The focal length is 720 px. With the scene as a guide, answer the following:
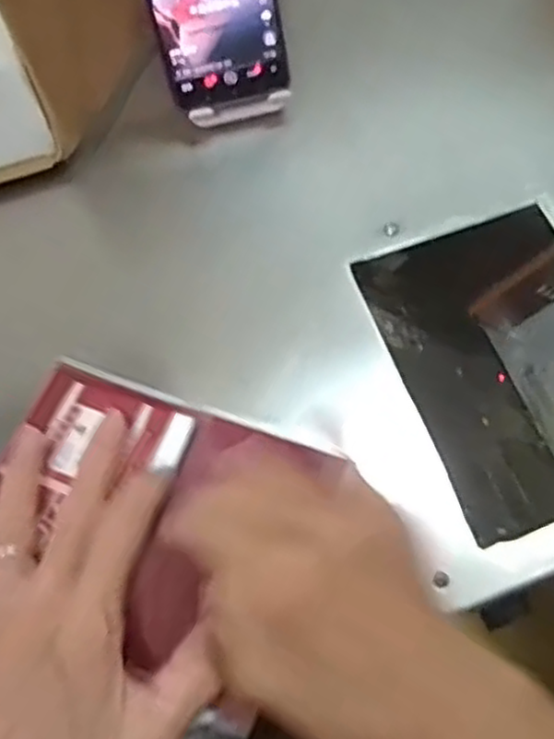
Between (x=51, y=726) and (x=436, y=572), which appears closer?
(x=51, y=726)

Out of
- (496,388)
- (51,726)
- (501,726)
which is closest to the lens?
(501,726)

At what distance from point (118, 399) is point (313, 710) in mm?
181

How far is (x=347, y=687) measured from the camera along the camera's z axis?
258 mm

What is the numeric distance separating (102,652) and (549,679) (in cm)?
24.8

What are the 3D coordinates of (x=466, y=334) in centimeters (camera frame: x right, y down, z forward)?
(14.8, -2.7, 54.4)

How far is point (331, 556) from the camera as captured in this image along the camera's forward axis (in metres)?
0.249

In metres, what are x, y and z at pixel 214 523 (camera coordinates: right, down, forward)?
(-0.024, 0.062, 0.306)

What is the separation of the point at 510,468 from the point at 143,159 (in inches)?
12.39

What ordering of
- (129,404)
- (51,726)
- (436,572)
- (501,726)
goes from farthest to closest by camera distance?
(129,404) > (436,572) > (51,726) > (501,726)

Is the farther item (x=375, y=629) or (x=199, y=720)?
(x=199, y=720)

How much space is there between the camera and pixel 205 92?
0.444m

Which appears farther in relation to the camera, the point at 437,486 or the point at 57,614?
the point at 437,486

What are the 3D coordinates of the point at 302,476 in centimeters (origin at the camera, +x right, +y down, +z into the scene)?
(1.1, 4.3, 30.3)

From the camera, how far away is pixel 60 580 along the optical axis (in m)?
0.319

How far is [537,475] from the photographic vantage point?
486mm

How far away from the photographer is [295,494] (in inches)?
11.44

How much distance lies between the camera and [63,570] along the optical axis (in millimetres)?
321

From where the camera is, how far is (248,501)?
0.976 ft

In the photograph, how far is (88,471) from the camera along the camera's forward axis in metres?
0.357

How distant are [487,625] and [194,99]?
0.357 metres

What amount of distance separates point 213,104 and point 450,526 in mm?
294

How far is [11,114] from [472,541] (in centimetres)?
34.1
